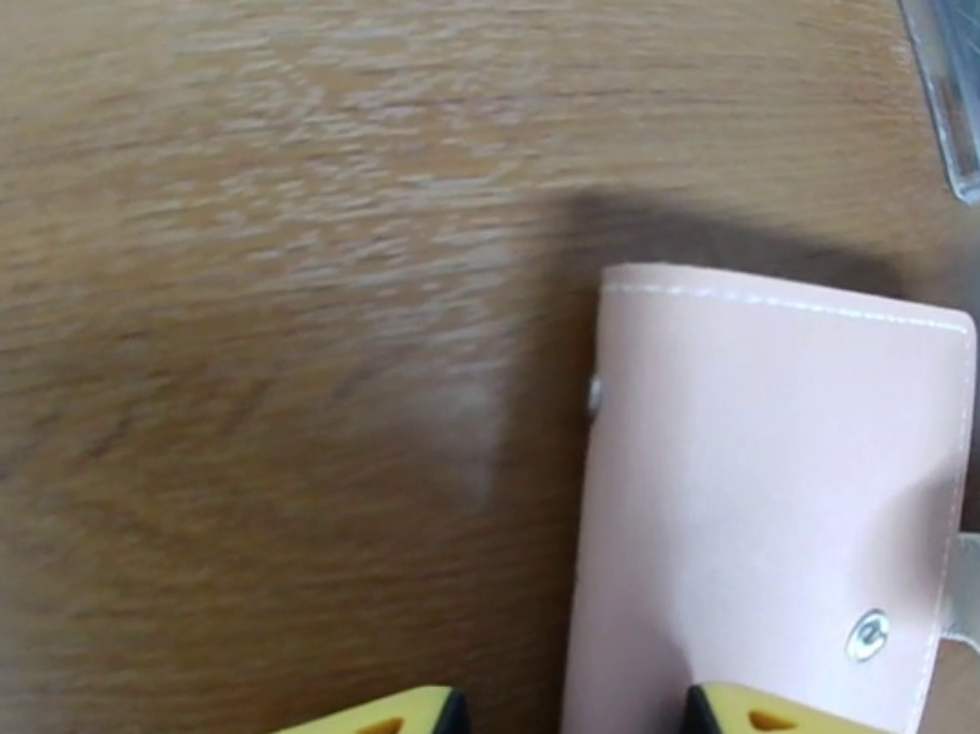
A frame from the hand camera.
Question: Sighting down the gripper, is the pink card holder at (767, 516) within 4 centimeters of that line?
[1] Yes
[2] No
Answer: [1]

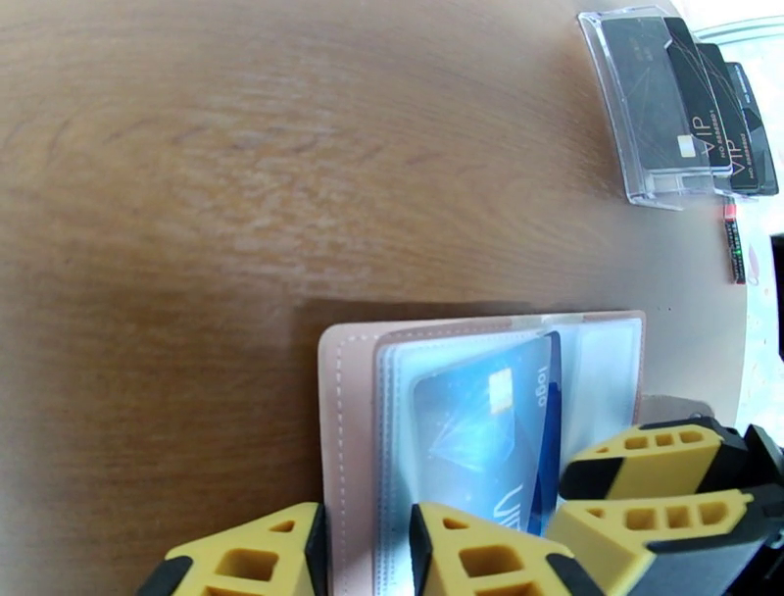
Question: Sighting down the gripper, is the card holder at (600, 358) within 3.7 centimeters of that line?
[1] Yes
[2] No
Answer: [2]

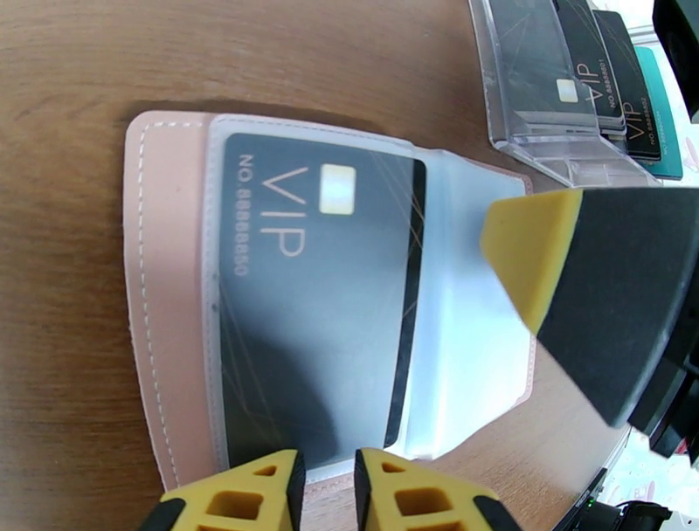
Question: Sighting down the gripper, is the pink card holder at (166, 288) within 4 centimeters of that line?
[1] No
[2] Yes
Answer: [1]

